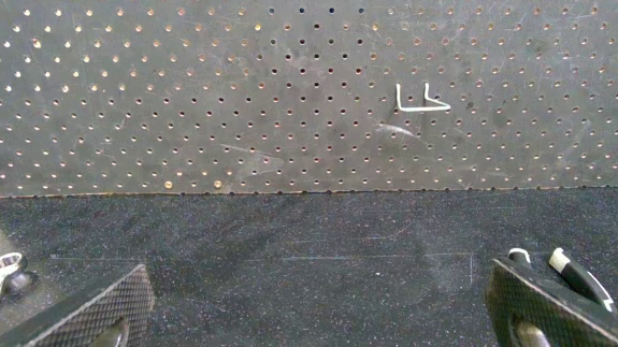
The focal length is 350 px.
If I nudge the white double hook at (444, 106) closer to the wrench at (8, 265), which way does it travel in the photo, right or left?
Left
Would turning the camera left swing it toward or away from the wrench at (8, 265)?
Toward
